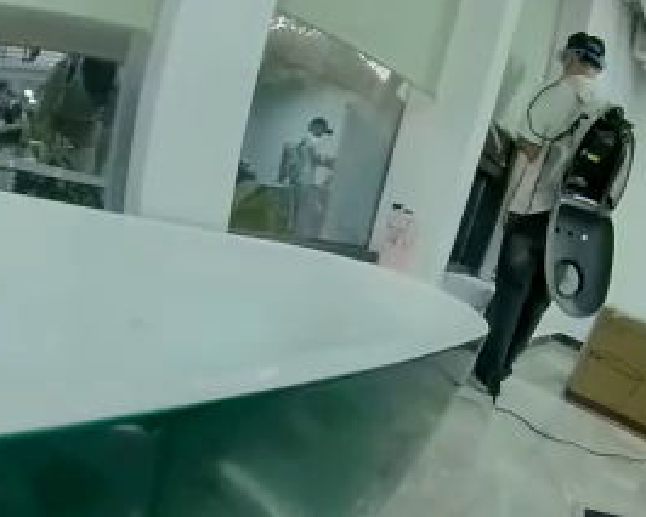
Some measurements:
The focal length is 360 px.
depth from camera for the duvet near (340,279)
Not in the image
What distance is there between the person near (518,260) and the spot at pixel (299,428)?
145.5 cm
